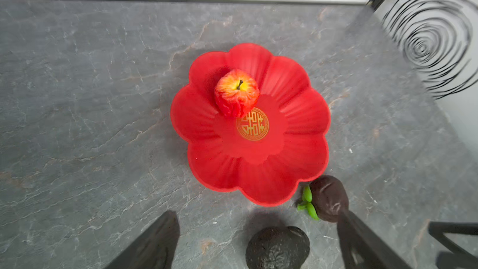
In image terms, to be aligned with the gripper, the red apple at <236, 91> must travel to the right.
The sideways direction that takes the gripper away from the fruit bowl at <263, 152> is left.
